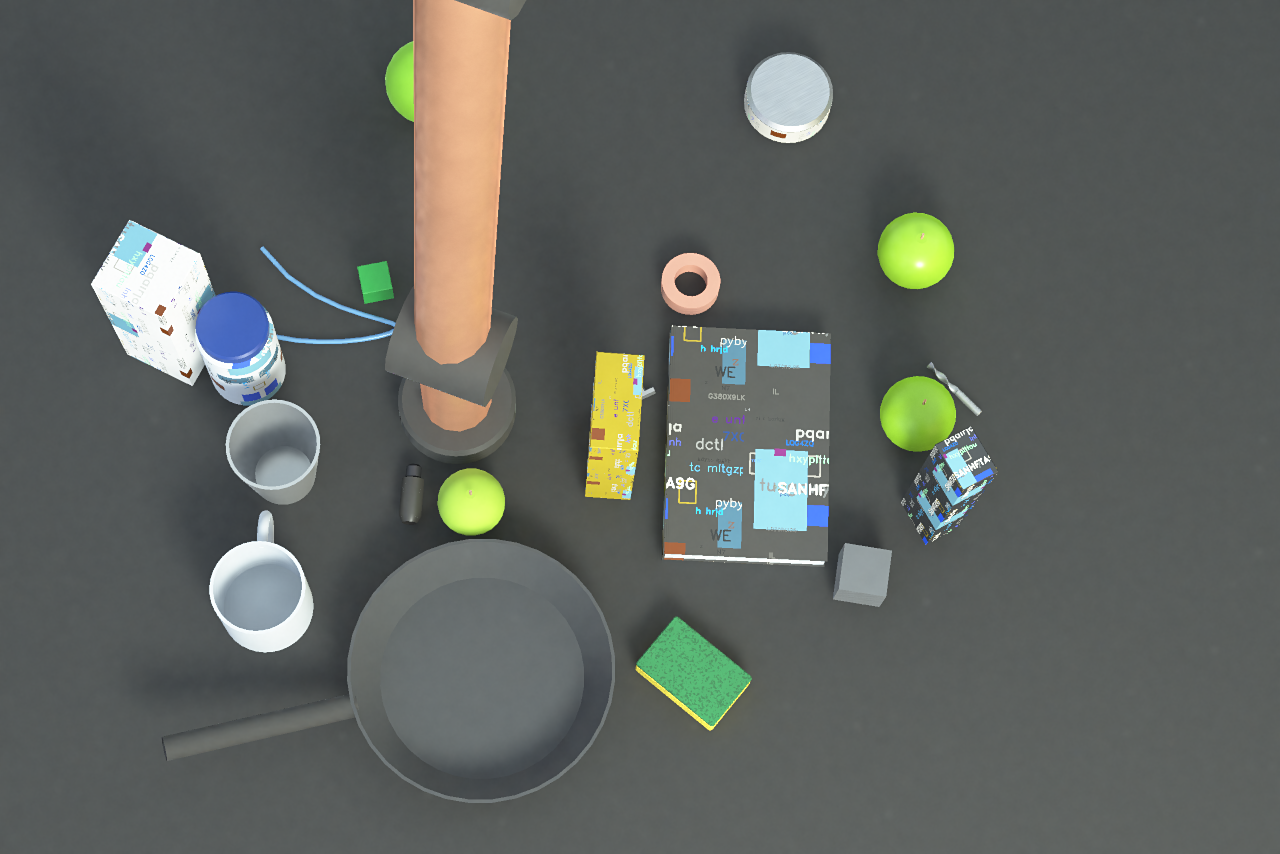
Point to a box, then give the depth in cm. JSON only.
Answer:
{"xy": [949, 485], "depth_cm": 204.4}

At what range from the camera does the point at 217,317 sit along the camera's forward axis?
6.862 ft

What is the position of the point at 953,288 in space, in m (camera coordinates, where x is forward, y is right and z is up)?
(2.278, 0.304, 0.134)

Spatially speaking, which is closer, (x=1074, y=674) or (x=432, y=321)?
(x=432, y=321)

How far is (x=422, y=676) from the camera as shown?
214.2cm

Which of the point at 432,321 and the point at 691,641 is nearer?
the point at 432,321

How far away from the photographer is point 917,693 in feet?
7.096

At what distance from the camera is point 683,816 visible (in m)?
2.121

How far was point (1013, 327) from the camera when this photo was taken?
2269 millimetres

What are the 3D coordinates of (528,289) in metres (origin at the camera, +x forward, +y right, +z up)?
(2.257, -0.107, 0.132)

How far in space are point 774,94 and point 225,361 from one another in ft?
1.967

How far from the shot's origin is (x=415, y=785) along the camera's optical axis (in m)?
2.073

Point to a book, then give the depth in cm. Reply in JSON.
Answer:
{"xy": [747, 446], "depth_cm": 219.8}

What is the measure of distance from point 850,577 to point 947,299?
0.309 meters

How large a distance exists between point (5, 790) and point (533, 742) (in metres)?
0.472

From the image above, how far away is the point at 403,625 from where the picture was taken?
2.154m

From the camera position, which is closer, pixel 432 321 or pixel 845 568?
pixel 432 321

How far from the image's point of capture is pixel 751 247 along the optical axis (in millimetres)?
2280

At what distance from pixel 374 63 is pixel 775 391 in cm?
51.7
